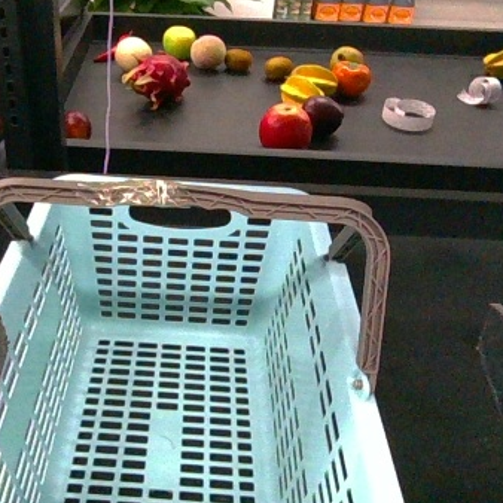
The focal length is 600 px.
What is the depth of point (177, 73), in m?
1.26
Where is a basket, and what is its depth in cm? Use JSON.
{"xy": [185, 399], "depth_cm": 64.3}
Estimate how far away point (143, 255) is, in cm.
68.4
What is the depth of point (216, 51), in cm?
144.2
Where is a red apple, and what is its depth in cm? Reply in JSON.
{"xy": [284, 124], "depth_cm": 109.4}
